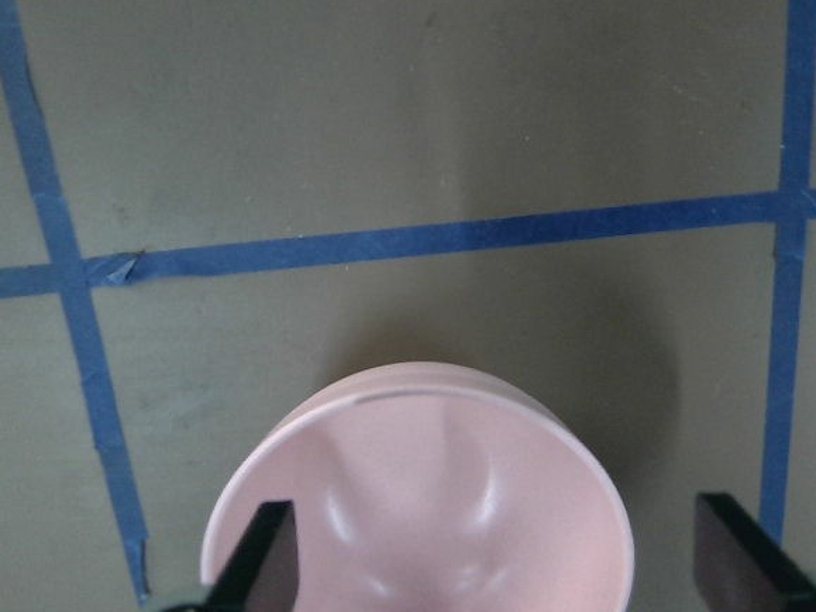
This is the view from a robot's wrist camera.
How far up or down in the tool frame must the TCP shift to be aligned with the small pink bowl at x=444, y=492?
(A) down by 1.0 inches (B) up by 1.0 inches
A
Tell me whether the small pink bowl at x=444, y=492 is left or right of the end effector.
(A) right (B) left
B
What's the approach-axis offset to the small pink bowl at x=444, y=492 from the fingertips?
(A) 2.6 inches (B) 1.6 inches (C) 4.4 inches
A
